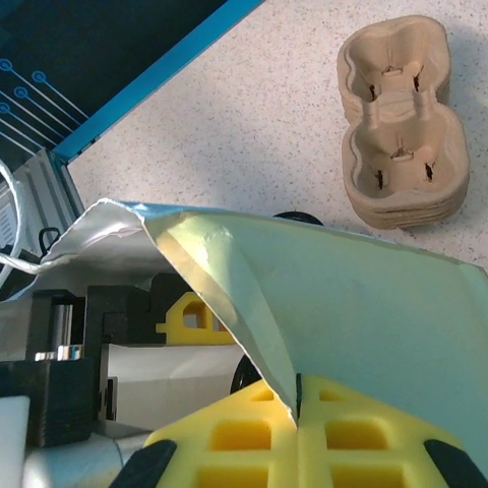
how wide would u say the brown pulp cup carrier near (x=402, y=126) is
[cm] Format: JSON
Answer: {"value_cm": 9.6}
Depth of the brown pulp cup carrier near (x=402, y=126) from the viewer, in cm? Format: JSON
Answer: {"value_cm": 36.8}
